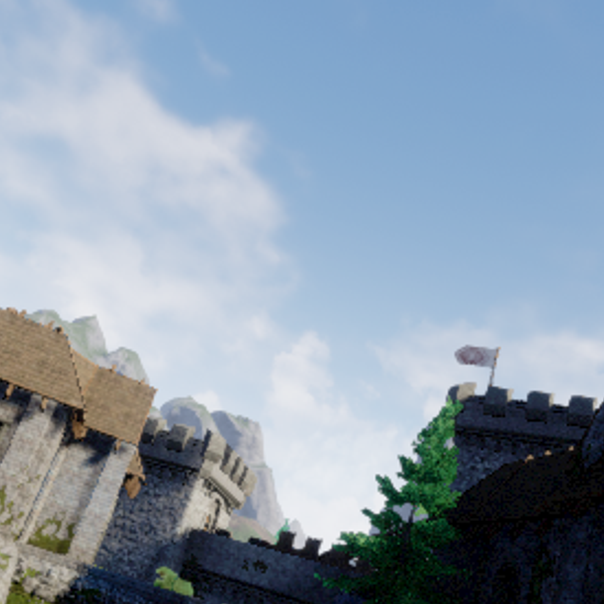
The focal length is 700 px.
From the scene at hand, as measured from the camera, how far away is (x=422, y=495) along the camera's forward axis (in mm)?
23219

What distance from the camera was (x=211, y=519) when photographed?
180 feet

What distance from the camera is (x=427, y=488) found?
2293cm

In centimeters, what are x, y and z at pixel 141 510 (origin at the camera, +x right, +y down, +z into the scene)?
(-1172, 1536, 4994)

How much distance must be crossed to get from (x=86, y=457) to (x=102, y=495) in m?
1.77

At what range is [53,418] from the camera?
27.2 m

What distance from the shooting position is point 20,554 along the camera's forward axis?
26.4 metres

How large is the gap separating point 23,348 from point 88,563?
30.5 feet

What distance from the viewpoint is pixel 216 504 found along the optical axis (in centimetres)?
5531

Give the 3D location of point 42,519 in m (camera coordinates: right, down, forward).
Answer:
(-10.82, 9.15, 28.51)

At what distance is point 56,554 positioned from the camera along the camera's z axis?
87.7 feet

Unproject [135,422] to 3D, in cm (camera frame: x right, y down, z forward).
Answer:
(-756, 557, 3123)

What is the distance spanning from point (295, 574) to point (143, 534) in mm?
11422

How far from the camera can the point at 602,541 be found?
48.5ft

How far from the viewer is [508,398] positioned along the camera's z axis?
44461mm

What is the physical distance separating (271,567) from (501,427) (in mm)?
18160
